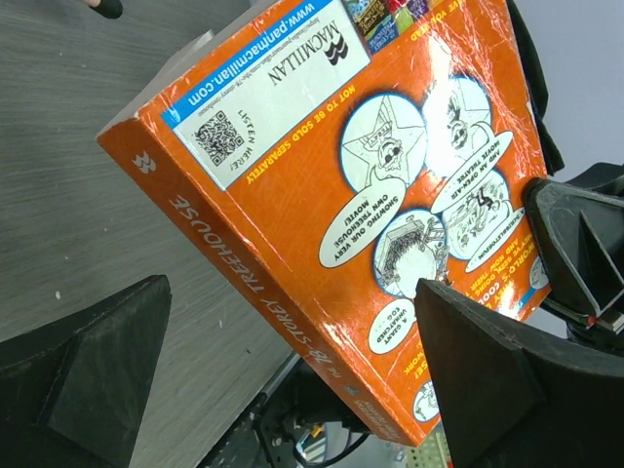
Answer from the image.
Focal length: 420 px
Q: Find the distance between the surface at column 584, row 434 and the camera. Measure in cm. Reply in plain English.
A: 6.4 cm from the camera.
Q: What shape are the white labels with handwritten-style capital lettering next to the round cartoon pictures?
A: They are ovals, like speech bubbles.
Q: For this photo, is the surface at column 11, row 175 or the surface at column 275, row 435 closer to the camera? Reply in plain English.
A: the surface at column 11, row 175
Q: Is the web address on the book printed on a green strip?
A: No, the strip is blue.
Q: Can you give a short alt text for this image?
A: Orange children's book seen close up between dark gripper fingers
